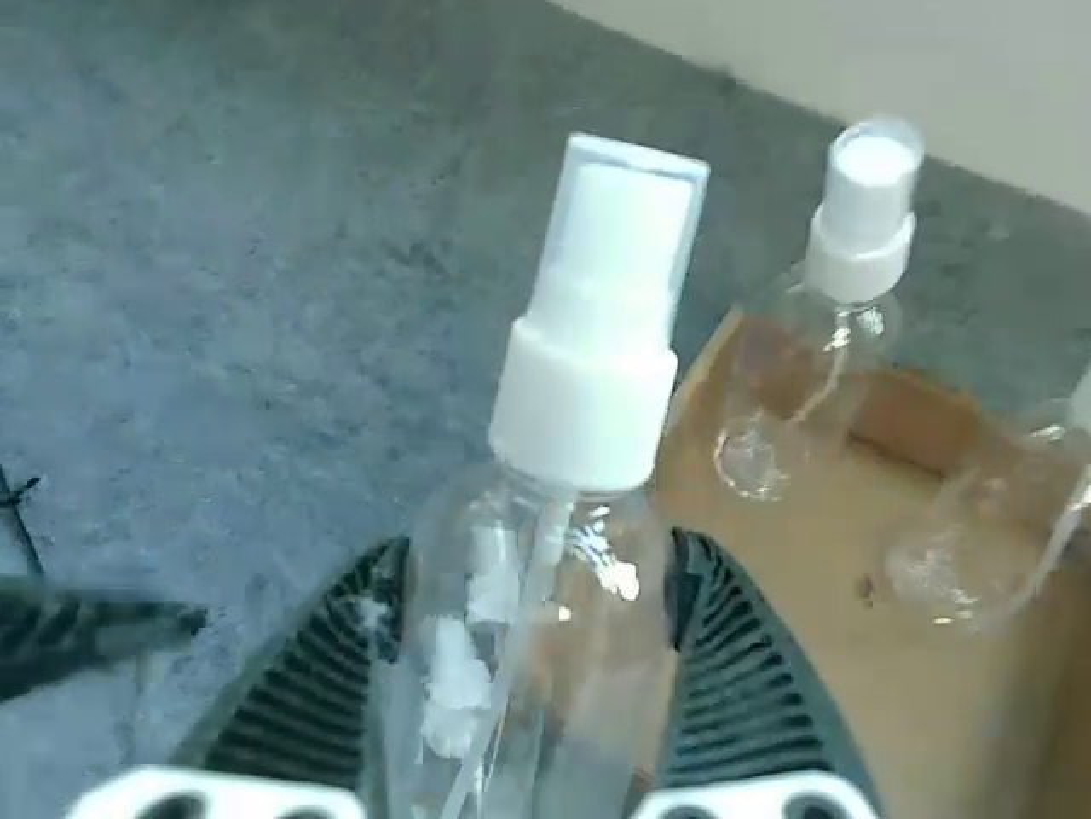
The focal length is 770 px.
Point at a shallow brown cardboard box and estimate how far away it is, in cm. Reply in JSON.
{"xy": [972, 729], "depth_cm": 23.5}
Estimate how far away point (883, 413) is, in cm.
27.4
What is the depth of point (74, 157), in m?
0.369
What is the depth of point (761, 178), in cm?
37.3
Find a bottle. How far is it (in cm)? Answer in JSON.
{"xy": [827, 325], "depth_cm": 20.4}
